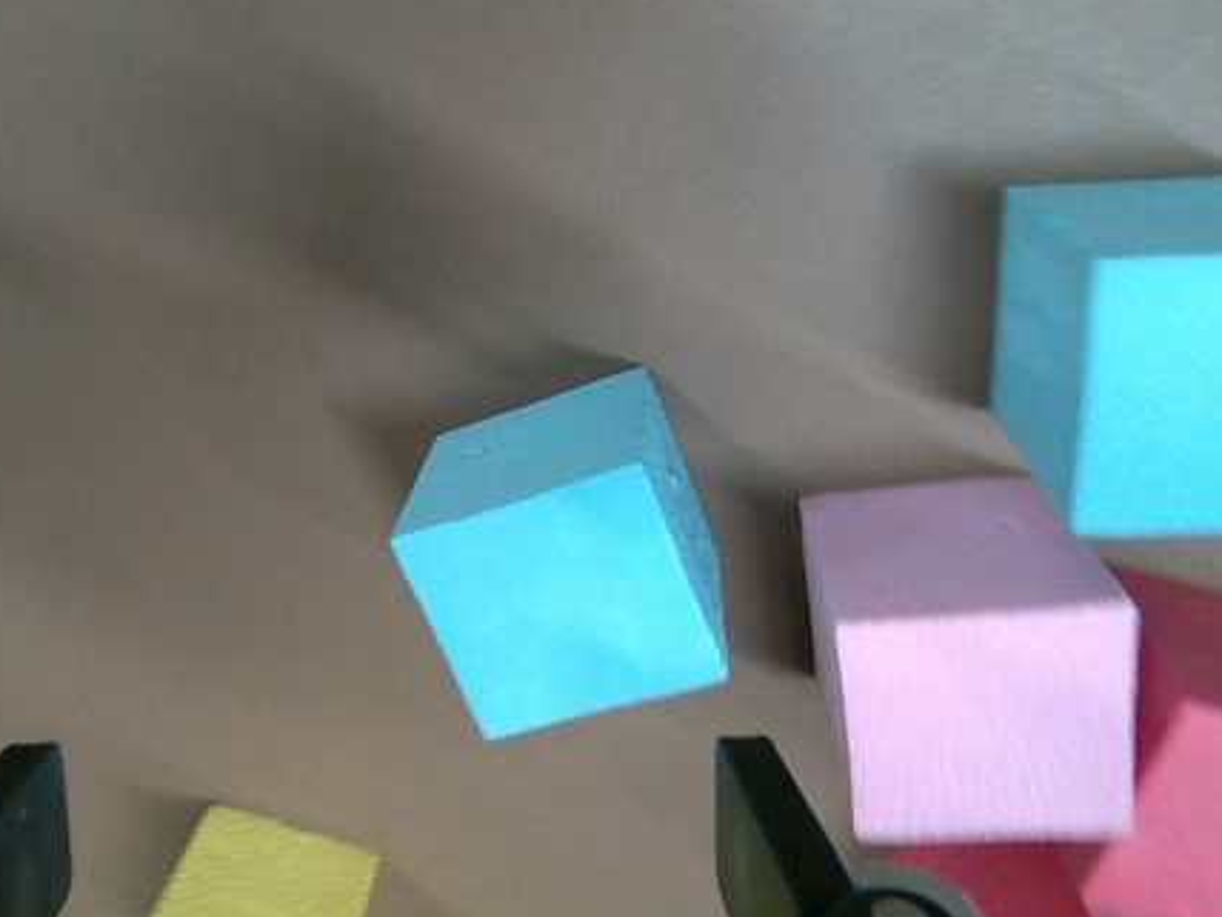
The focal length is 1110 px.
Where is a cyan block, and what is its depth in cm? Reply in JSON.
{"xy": [1186, 321], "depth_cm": 21.1}
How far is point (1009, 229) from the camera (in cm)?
26.0
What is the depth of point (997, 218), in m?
0.264
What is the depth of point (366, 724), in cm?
34.5
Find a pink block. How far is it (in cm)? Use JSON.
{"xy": [977, 635], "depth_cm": 23.6}
